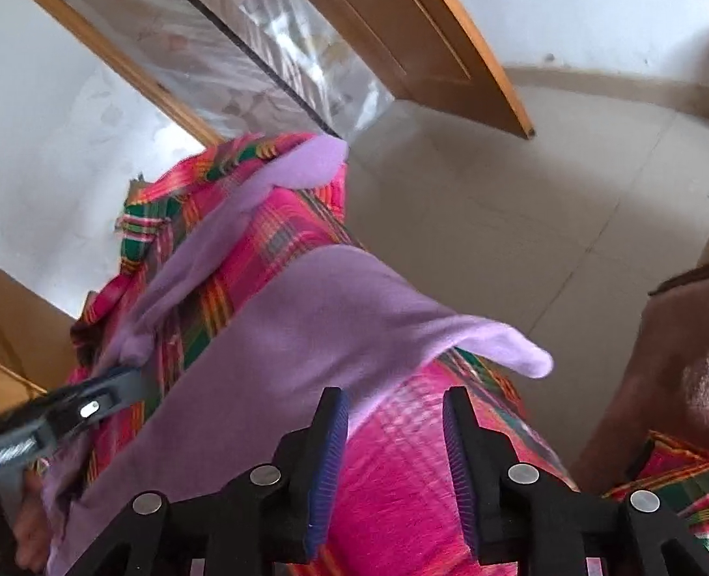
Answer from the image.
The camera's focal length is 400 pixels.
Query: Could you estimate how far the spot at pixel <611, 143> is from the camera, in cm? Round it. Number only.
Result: 93
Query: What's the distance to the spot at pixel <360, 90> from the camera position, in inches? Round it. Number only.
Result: 76
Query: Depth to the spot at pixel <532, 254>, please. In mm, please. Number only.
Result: 964
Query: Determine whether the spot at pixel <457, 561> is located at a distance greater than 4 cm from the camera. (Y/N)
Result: Y
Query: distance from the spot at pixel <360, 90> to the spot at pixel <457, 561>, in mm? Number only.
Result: 2138
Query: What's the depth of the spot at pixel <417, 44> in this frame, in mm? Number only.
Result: 1231
